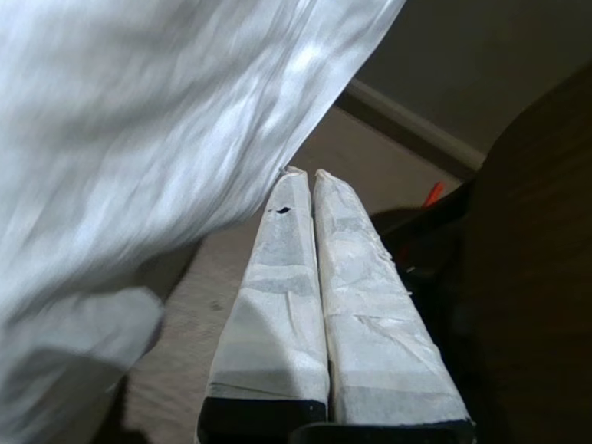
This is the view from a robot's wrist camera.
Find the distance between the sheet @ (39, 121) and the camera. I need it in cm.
about 12.5 centimeters
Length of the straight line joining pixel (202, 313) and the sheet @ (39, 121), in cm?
about 60.9 centimeters
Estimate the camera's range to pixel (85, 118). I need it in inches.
about 5.4 inches
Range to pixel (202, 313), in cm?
about 70.9 centimeters
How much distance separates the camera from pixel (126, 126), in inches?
about 6.0 inches
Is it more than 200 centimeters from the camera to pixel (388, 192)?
nope
